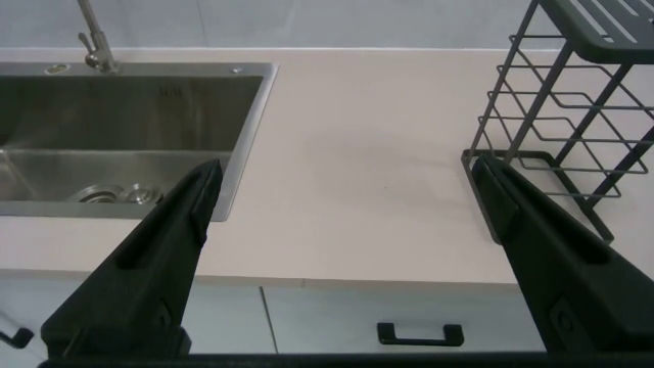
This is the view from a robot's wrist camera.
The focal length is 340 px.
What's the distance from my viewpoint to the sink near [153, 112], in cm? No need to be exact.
Depth: 68cm.
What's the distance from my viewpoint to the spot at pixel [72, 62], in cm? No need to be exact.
Depth: 68cm.
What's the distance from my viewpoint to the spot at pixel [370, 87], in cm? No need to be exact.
Depth: 61cm.
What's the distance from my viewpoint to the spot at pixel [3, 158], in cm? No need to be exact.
Depth: 70cm.
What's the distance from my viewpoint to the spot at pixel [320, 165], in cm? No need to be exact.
Depth: 45cm.
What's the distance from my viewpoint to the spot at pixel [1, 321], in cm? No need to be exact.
Depth: 43cm.
